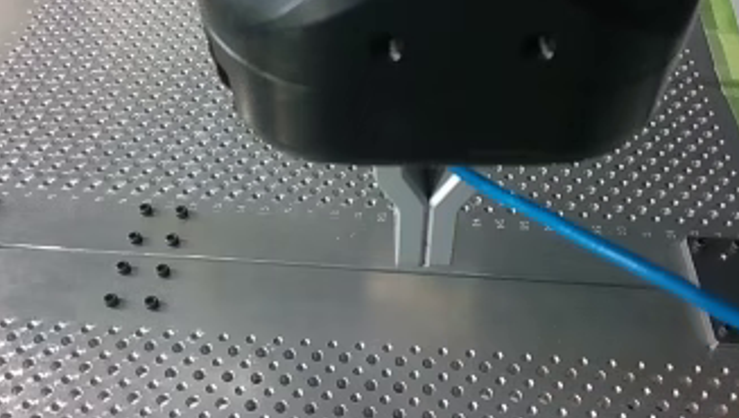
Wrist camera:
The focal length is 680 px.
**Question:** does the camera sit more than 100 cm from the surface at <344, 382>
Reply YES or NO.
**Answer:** NO

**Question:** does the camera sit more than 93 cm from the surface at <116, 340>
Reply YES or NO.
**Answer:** NO

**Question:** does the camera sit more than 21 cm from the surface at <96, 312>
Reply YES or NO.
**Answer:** YES

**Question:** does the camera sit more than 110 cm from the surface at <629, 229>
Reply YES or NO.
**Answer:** NO

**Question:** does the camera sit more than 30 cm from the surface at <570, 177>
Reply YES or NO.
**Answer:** YES

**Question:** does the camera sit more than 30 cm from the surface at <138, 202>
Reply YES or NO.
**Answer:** YES

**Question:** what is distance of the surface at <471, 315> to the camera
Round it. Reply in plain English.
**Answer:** I'd estimate 51 cm.

